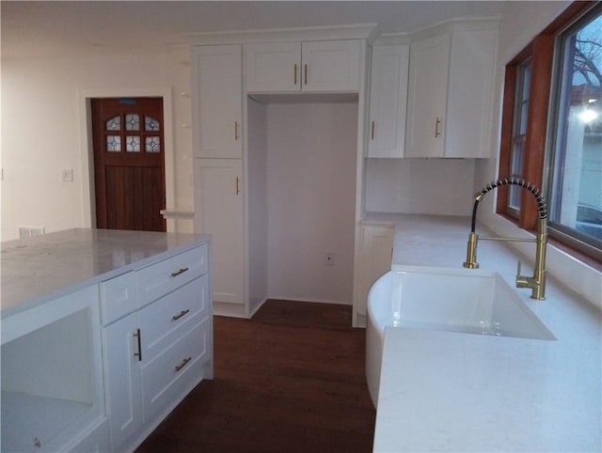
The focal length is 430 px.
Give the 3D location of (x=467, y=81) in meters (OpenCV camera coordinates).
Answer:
(1.15, -1.01, 2.96)

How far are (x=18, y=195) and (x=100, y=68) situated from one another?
1.58 metres

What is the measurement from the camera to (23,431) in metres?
1.44

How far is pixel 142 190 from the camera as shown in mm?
4109

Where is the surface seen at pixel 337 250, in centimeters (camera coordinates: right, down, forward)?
(32, 21, 378)

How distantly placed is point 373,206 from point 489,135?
1.09 metres

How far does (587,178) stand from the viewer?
67.1 inches

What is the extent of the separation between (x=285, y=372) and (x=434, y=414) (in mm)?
2013

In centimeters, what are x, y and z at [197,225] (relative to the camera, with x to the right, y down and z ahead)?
(-83, -1, 341)

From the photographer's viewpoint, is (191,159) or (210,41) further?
(191,159)

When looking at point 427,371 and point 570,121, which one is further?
point 570,121

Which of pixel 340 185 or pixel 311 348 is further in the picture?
pixel 340 185

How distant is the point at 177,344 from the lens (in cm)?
203

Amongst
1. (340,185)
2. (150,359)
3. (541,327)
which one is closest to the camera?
(541,327)

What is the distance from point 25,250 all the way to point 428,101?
264 cm

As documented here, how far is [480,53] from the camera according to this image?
290cm

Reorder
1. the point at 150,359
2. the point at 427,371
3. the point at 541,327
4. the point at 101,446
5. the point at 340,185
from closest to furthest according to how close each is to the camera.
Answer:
the point at 427,371
the point at 541,327
the point at 101,446
the point at 150,359
the point at 340,185

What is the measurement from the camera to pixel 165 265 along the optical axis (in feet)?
6.23

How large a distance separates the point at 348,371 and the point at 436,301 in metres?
1.07

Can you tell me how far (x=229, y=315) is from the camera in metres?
3.50

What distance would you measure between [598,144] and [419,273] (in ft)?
2.68

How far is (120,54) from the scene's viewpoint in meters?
3.82

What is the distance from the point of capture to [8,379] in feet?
5.35
